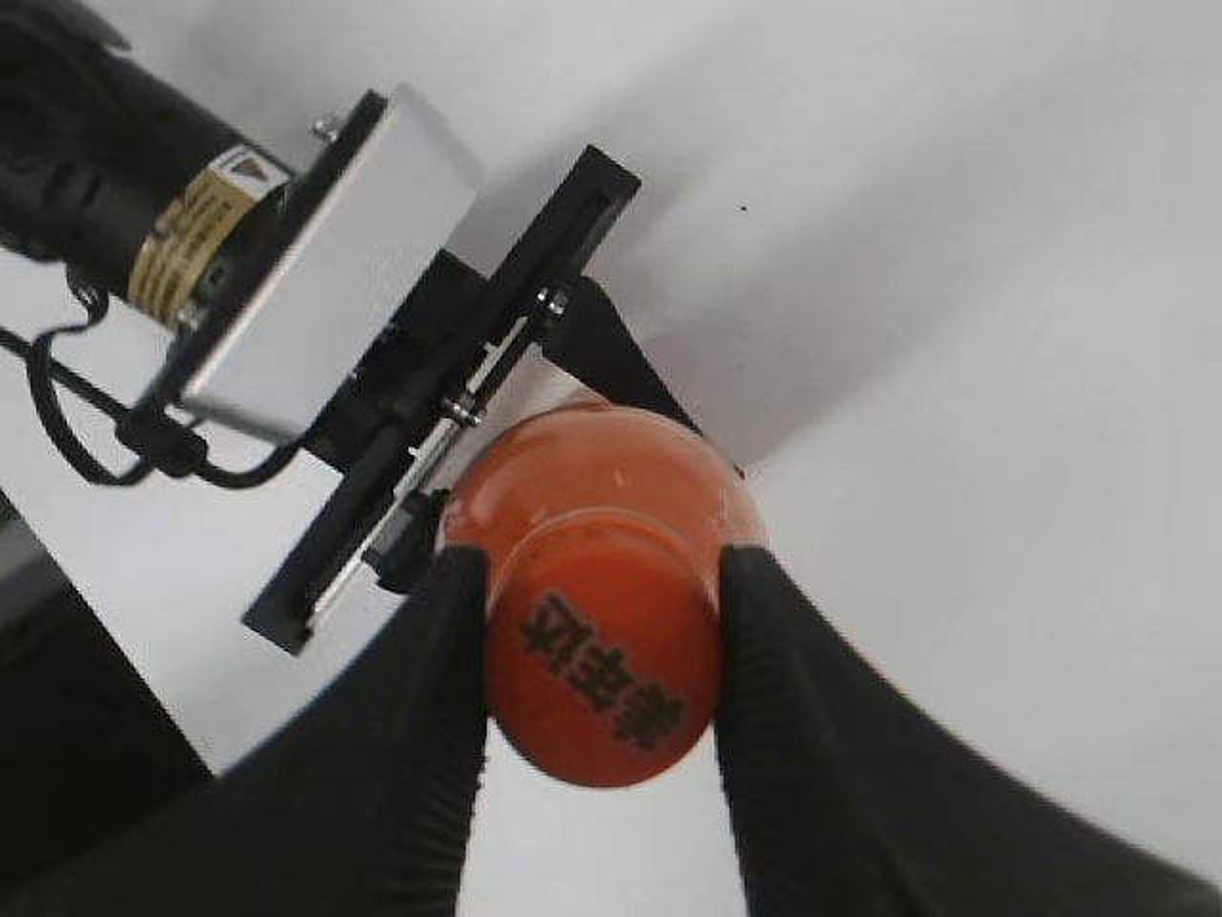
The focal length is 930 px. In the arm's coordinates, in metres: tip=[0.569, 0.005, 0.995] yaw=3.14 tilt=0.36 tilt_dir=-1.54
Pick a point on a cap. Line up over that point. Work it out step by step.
Cap: pixel (606, 671)
Going straight down, the gripper lands at: (606, 619)
Error right in the picture ≈ 0.000 m
Error up in the picture ≈ -0.003 m
Picture right, in the arm's axes = (cos(yaw), sin(yaw)) = (cos(3.14), sin(3.14)) = (-1.000, 0.002)
Picture up, in the arm's axes = (-sin(yaw), cos(yaw)) = (-0.002, -1.000)
Move = error right × picture right + error up × picture up = 0.000 × (-1.000, 0.002) + (-0.003) × (-0.002, -1.000) = (0.000, 0.003) m
Goal = tip + move = (0.569, 0.005) + (0.000, 0.003) = (0.569, 0.008) m
Length of the move = √(0.000² + 0.003²) = 0.003 m
Already lined up (within 0.02 m)? 0.003 < 0.02, so yes
